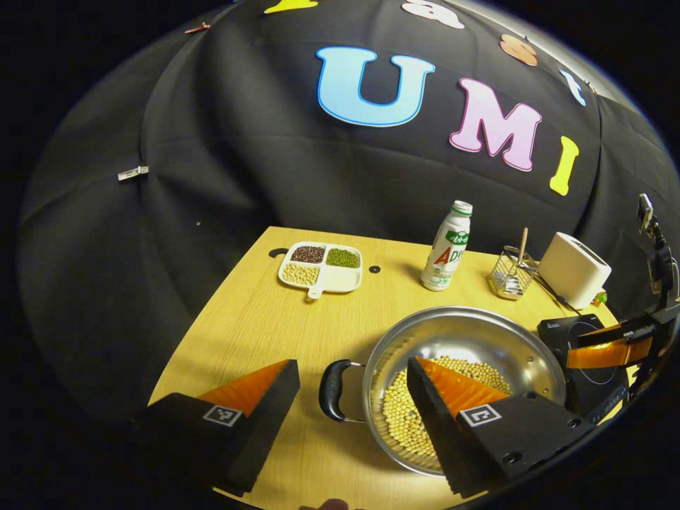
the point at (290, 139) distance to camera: 0.518 meters
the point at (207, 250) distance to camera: 0.636 meters
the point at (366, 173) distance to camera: 0.587 meters
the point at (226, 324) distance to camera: 0.293 meters
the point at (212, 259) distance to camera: 0.654 meters
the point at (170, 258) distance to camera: 0.588 meters
